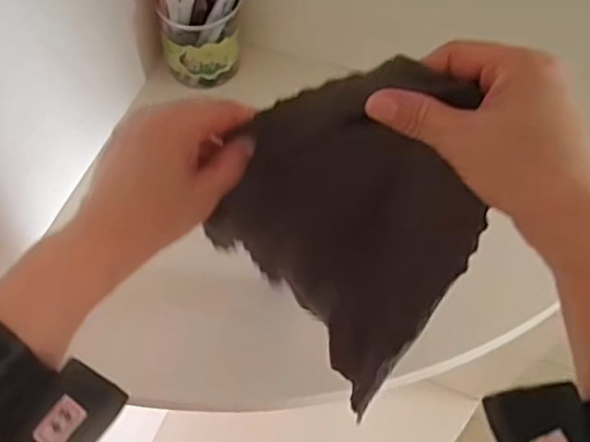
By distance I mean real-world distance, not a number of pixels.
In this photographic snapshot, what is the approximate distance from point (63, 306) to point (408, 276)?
192mm

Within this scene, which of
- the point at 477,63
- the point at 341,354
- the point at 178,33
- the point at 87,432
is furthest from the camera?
the point at 178,33

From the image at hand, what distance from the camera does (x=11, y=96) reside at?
528 mm

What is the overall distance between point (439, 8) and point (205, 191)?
1.575 ft

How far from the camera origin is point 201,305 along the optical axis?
26.04 inches

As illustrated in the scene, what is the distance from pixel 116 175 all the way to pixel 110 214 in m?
0.021

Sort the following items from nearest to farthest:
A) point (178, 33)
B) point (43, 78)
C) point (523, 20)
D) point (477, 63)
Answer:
point (477, 63), point (43, 78), point (178, 33), point (523, 20)

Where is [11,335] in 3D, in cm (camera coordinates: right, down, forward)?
(-13.7, 5.6, 28.5)

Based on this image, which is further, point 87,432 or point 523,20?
point 523,20

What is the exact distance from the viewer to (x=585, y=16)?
66.4 centimetres

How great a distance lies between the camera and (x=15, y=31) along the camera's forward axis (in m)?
0.529

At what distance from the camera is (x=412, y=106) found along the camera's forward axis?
1.062ft

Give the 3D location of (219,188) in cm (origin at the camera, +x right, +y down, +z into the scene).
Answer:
(-4.4, -1.9, 35.7)

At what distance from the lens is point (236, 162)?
0.368 m

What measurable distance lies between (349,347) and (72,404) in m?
0.183

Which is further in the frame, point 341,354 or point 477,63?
point 341,354

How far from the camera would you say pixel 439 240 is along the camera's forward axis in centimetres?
35.5

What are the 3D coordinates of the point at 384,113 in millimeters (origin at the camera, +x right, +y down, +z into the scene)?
(43, -54, 329)

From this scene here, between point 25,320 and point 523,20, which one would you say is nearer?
point 25,320

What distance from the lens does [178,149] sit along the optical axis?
0.336 metres

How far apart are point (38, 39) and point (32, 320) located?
1.170 feet

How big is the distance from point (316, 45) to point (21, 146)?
37.2 centimetres

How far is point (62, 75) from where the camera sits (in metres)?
0.583
